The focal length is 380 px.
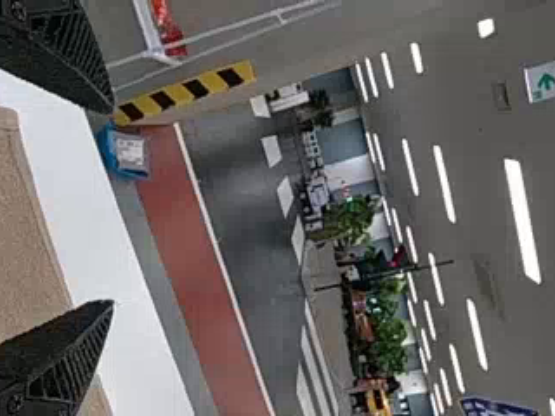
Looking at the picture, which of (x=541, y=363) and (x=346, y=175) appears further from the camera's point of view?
(x=346, y=175)

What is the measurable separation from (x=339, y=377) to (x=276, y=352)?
14.426ft

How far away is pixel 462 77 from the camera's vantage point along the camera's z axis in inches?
170.39

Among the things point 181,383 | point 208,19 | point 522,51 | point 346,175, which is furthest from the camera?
point 346,175

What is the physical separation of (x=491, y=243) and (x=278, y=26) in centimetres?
436.5

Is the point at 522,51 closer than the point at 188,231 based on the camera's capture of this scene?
No

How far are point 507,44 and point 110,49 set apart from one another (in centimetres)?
312.1

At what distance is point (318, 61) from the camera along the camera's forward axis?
197.3 cm

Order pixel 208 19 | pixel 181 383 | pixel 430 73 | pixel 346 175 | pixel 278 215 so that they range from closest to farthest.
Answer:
pixel 181 383 → pixel 208 19 → pixel 430 73 → pixel 278 215 → pixel 346 175

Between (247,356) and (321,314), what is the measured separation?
476.3 centimetres

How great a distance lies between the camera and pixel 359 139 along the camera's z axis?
36.160 feet

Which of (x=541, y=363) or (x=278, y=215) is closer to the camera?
(x=541, y=363)

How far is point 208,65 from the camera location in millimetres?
1828

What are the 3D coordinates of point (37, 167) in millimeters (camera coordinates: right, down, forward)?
(-217, -37, 327)

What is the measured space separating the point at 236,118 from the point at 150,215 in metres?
3.17

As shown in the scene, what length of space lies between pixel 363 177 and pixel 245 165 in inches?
277.19

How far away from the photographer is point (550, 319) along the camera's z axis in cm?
376.5

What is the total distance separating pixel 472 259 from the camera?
565.6 cm

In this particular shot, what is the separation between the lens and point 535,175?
3.33 meters

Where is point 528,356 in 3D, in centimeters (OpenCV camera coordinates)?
(299.1, 177.5, 458.2)

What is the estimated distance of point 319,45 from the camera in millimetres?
1765

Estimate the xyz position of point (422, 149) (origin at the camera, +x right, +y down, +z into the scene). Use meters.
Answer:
(2.686, -1.083, 7.085)

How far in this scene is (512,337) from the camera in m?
4.94
